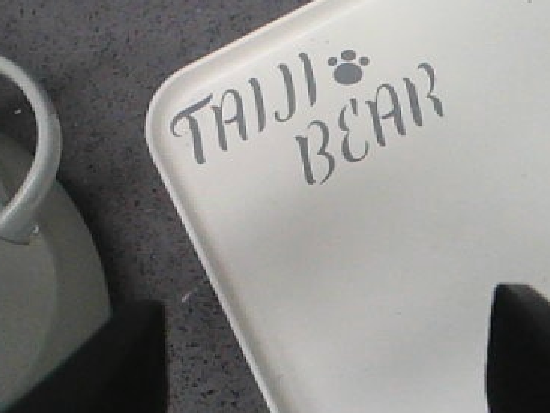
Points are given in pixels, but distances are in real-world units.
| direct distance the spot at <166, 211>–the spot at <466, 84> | 0.164 meters |
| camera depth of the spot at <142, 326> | 0.105 meters |
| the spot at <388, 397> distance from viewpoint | 0.336 meters |
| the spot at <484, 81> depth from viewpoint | 0.364 meters |
